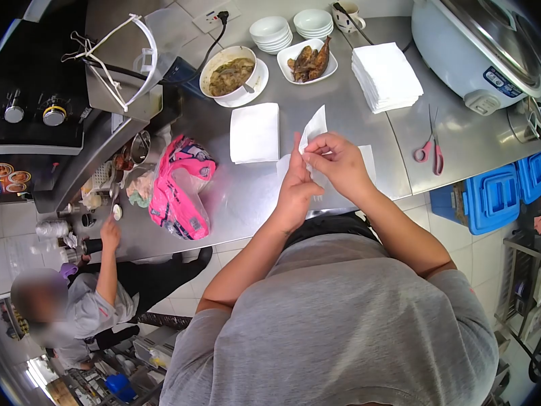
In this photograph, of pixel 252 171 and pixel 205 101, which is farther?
pixel 205 101

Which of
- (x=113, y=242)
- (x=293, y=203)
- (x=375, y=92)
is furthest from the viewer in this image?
(x=113, y=242)

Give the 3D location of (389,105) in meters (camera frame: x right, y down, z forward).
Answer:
(0.292, -0.244, 0.410)

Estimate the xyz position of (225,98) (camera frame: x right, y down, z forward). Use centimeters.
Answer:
(-13.5, -31.6, 56.0)

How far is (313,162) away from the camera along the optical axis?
313 millimetres

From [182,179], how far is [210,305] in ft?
1.130

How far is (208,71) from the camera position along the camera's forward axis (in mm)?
539

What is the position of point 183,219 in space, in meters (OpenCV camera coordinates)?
(-0.249, 0.046, 0.561)

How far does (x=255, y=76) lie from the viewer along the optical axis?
52.8cm

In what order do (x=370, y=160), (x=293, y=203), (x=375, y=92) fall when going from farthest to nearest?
(x=370, y=160) > (x=375, y=92) > (x=293, y=203)

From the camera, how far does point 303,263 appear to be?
0.312 metres

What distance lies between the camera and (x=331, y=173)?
0.965 feet

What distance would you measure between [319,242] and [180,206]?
0.392 metres

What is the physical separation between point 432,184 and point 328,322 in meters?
0.462

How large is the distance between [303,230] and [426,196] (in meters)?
1.215

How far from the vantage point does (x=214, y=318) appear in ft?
0.871

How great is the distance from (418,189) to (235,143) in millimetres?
490

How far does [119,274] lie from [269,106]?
183.0cm

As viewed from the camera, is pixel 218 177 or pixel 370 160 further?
pixel 218 177

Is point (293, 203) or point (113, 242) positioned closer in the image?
point (293, 203)

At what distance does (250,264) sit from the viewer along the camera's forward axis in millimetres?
335

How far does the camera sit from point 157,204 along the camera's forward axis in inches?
22.69

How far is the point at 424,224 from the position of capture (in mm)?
1170
